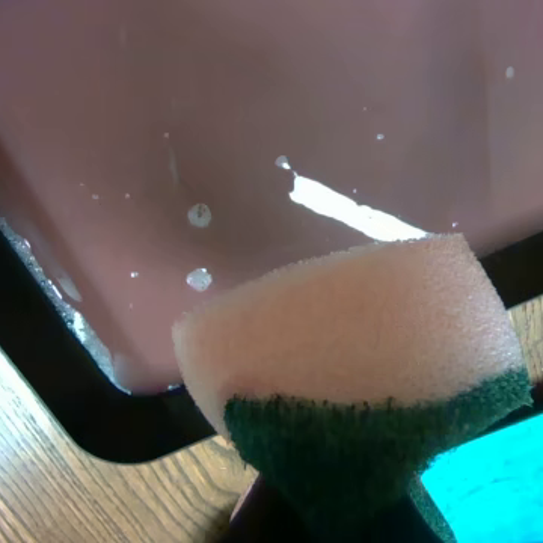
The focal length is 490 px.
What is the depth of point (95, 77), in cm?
18.0
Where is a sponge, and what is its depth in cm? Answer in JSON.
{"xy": [350, 362], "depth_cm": 6.9}
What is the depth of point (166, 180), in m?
0.198
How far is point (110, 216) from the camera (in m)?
0.200
